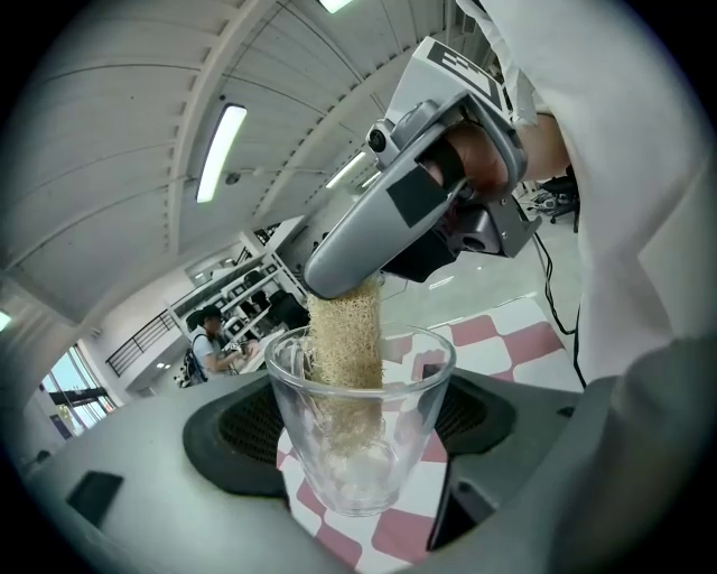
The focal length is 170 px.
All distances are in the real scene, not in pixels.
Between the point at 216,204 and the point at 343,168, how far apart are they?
8.991 feet

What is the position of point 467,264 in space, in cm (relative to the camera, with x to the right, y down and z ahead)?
(143.4, -29.9, 201.7)

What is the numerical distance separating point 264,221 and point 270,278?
1.645 metres

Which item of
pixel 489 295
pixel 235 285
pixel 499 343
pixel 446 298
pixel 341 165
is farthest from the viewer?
pixel 341 165

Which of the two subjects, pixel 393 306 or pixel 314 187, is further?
pixel 314 187

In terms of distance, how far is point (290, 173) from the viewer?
261.8 cm

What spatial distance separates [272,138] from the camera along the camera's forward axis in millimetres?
1711

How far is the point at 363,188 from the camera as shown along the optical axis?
18.128ft

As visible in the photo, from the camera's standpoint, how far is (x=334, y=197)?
502.2 centimetres

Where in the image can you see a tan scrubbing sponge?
(345, 335)

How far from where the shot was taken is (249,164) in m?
1.864

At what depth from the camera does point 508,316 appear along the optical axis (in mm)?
263

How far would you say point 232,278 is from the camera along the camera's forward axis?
97.24 inches

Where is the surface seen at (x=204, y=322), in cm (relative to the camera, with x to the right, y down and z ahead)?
(-148.9, 34.5, 127.0)

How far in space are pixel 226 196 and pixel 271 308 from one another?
1.965 meters

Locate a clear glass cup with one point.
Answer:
(362, 448)

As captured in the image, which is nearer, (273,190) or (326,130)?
(326,130)

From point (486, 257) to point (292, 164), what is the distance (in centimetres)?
336.7

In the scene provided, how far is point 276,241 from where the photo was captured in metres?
4.808
